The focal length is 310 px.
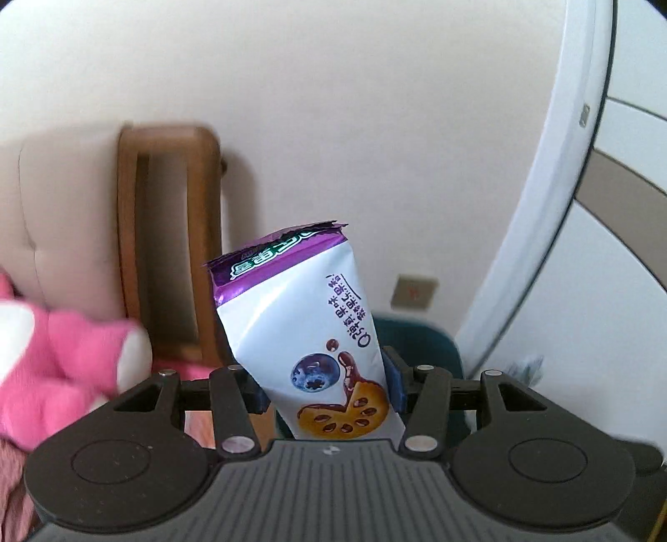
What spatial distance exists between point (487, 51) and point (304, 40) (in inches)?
10.26

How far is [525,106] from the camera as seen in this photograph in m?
0.364

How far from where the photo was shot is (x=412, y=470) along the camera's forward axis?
0.053 metres

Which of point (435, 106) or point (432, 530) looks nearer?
point (432, 530)

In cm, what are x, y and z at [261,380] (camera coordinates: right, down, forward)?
(-2.4, 3.5, 10.2)

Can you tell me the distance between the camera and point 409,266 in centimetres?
56.0

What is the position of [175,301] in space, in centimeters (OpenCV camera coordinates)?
(-29.1, 4.4, 52.9)

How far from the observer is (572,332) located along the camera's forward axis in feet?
1.348

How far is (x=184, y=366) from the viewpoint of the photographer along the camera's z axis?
1.840 ft

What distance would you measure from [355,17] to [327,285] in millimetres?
411

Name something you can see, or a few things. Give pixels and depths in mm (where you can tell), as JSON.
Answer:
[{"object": "pale wall", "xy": [333, 104], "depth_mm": 394}, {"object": "beige cushion", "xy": [67, 217], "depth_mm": 358}, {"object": "blurred pink plush toy", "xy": [62, 358]}, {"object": "snack wrapper", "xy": [304, 333], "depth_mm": 101}, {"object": "dark teal bin", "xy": [421, 338], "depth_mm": 436}]

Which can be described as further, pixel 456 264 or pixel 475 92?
pixel 456 264

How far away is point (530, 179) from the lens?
0.436 metres

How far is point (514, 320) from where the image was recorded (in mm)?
585

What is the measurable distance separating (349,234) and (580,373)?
1.515 ft

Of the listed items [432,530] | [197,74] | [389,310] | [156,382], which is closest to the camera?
[432,530]

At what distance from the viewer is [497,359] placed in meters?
0.619
